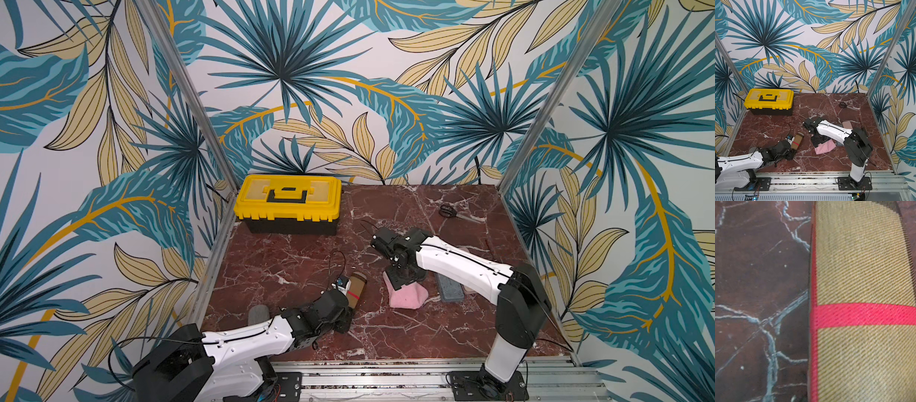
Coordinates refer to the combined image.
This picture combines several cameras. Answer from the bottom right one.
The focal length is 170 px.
The eyeglass case near [863, 272] appears at a camera distance of 7.1 cm.
The scene depth at the surface at [837, 322] is 6.8 cm.
The distance from the camera to the surface at [835, 262] comes out to 7.3 cm.
The Euclidean distance from the eyeglass case near [863, 272] to the surface at [796, 256] measures 7.5 cm.
Comparing the surface at [728, 306] with the surface at [859, 231], the object at greater depth is the surface at [728, 306].
The surface at [769, 343] appears at a camera distance of 12.8 cm.
